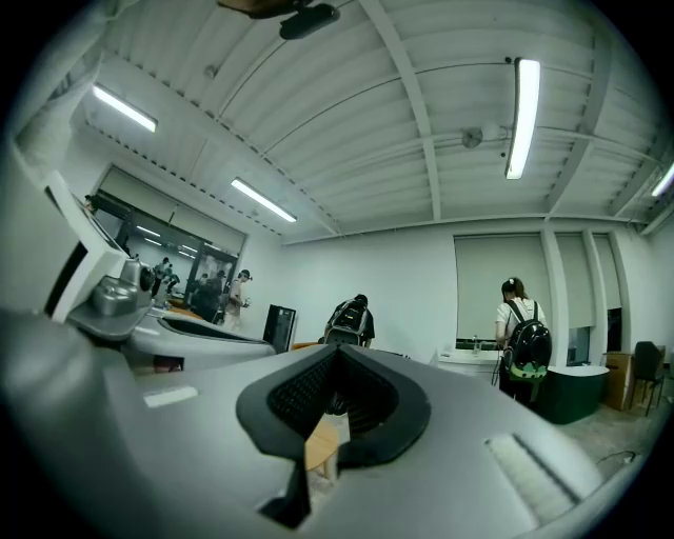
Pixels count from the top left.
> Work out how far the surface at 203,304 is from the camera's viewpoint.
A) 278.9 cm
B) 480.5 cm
A) 278.9 cm
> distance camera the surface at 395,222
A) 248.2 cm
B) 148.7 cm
A) 248.2 cm
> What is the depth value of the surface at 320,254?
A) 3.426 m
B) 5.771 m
A) 3.426 m
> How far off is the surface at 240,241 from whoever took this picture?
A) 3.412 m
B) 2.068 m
A) 3.412 m
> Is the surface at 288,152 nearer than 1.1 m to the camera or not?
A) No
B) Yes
A) No
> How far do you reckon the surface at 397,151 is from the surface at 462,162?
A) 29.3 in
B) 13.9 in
A) 29.3 in
